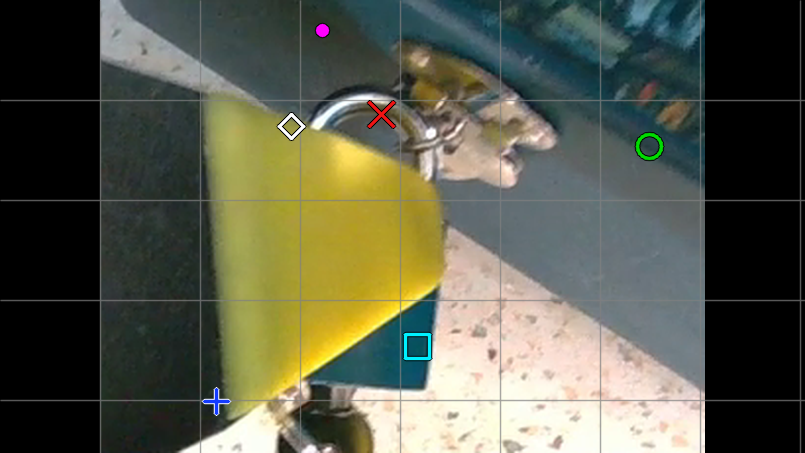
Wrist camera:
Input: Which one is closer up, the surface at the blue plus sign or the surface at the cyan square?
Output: That would be the surface at the blue plus sign.
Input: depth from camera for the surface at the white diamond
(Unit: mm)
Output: Depth: 83 millimetres.
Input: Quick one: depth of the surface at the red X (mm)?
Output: Roughly 106 millimetres from the viewpoint.
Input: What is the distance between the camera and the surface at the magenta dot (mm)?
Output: The depth is 119 millimetres.
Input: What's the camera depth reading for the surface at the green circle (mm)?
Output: Depth: 92 millimetres.
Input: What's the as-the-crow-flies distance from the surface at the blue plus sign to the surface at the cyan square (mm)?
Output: approx 35 millimetres
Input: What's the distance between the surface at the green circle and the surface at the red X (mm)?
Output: Roughly 35 millimetres.
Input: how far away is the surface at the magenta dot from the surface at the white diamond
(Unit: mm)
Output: It comes to 41 millimetres.
